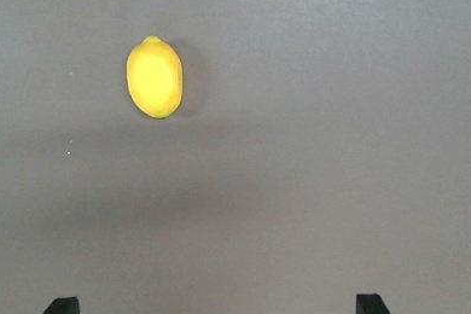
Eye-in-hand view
Input: Could you tell me the width of the lemon at pixel (153, 65) in cm?
Output: about 5.9 cm
Input: From the image, estimate how long the lemon at pixel (153, 65) really is. (in cm)
Output: about 9.1 cm
